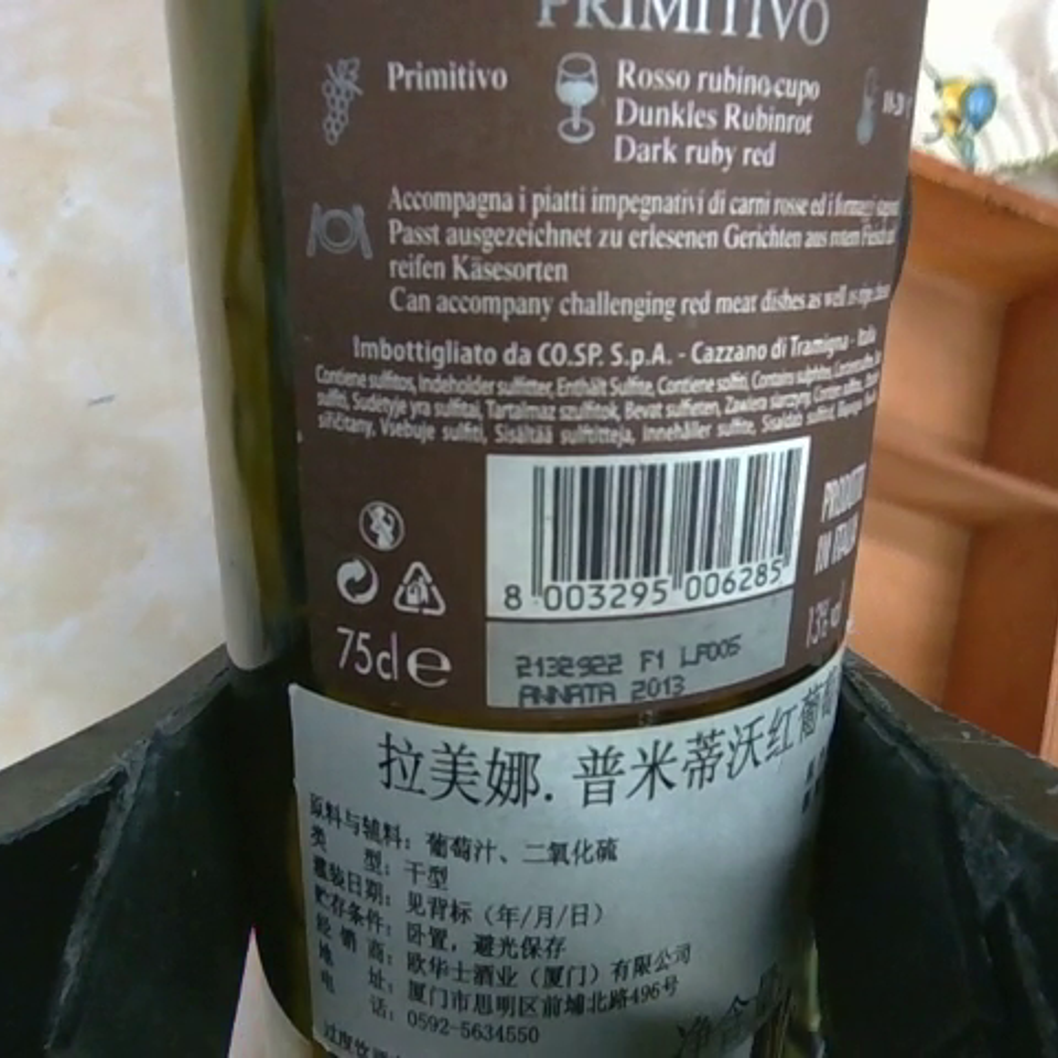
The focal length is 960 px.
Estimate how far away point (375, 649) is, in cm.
8.9
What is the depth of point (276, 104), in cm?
7.9
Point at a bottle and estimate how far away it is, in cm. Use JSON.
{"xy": [543, 203], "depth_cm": 7.5}
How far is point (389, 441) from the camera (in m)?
0.082
